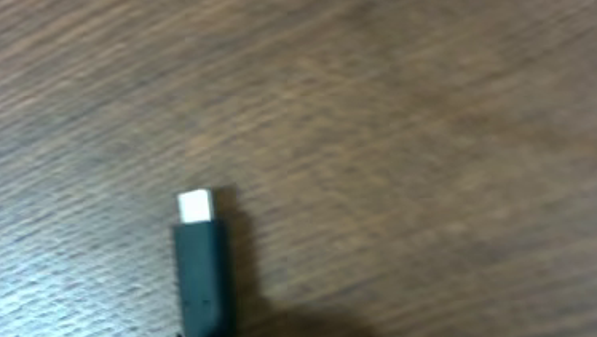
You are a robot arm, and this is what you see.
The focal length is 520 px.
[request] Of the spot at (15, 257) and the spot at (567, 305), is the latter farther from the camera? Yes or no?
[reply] No
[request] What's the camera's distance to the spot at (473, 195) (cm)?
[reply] About 9.8 cm
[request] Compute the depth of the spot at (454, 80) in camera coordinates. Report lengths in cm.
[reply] About 10.2 cm
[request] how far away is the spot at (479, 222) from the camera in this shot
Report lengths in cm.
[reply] About 9.8 cm
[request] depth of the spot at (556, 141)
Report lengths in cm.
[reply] About 9.7 cm
